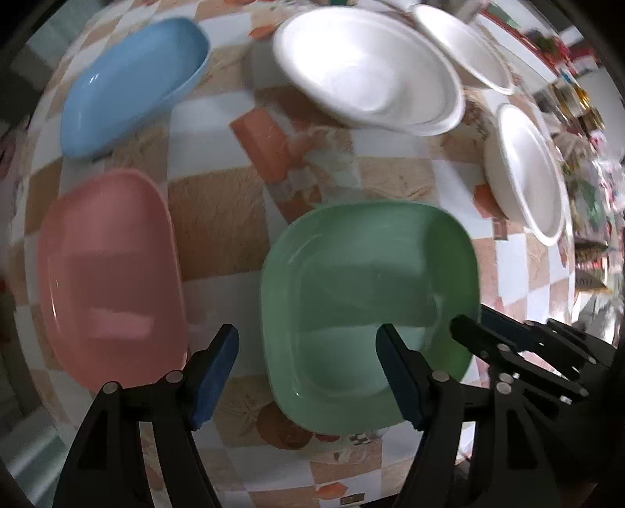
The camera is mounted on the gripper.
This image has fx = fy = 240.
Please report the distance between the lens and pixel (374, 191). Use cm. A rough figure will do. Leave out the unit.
18

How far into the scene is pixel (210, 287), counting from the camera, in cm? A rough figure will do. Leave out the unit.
16

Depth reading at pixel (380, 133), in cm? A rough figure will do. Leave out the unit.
18

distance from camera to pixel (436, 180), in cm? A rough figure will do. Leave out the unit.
19

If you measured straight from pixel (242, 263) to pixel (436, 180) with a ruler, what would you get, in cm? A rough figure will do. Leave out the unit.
18

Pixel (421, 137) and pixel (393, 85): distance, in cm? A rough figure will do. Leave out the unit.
6

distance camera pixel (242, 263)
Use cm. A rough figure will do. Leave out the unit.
17

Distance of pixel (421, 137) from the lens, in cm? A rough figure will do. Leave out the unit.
18

